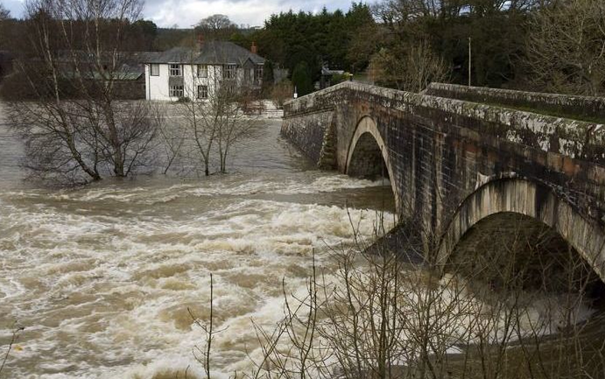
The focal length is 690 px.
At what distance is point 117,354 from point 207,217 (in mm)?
7571

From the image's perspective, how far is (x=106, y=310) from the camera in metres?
10.1

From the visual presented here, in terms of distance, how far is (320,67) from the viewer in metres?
55.5

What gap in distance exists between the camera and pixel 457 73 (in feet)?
123

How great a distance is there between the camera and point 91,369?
8.22 meters

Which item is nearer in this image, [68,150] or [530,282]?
[530,282]

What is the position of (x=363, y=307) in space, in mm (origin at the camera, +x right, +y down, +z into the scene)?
(378, 728, 4226)

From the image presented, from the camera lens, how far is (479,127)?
374 inches

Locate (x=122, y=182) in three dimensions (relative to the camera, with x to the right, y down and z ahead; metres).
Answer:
(-5.57, -0.22, 21.20)

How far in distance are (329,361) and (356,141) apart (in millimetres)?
13073

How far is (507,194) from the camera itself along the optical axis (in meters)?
8.75

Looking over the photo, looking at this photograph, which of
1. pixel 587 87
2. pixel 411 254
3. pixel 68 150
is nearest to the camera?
pixel 411 254

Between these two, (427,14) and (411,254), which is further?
(427,14)

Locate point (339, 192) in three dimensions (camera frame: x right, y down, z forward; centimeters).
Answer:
(103, 7, 1912)

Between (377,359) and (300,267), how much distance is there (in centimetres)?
809

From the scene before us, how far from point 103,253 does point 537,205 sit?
27.0ft

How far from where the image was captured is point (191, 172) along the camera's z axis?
22741mm

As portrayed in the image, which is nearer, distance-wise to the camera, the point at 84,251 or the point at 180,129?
the point at 84,251

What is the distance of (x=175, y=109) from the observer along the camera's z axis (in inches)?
1551

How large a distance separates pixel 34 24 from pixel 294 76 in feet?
98.4

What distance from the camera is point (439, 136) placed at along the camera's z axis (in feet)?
37.1

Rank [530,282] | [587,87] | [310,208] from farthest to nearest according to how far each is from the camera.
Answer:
[587,87] > [310,208] > [530,282]

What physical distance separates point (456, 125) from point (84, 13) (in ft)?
50.1
